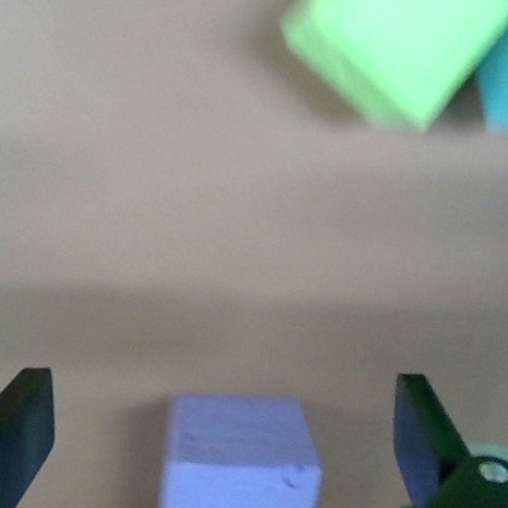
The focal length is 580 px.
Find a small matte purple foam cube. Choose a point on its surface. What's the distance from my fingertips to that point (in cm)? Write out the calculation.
Where the fingertips would meet: at (225, 402), depth: about 16.4 cm
Small matte purple foam cube: at (239, 465), depth: about 22.2 cm
Forward = object depth - fingertip depth = 22.2 - 16.4 = 5.8 cm
Right of the fingertips: about 0.2 cm
Down from the fingertips: about 4.6 cm
Distance = sqrt(forward^2 + right^2 + down^2) = sqrt(5.8^2 + 0.2^2 + 4.6^2) = 7.4 cm
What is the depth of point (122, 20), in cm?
25.2
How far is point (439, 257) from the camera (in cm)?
28.3
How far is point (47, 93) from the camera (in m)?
0.252
